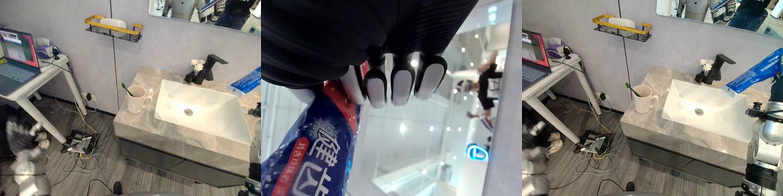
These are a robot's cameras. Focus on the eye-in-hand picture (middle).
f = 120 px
Please tell me the depth of the point at <445, 68> as seen from the camera.
Answer:
about 8.8 cm
Give the depth of the point at <491, 172> relative to the camera.
Answer:
about 37.1 cm
Quick one: depth of the tube @ <314, 155>?
Answer:
about 6.3 cm
What's the distance to the point at <401, 73> from the camera position?
Answer:
about 9.0 cm
From the viewpoint of this shot, is the point at <370, 64> under 14 cm away? Answer yes or no.
Answer:
yes
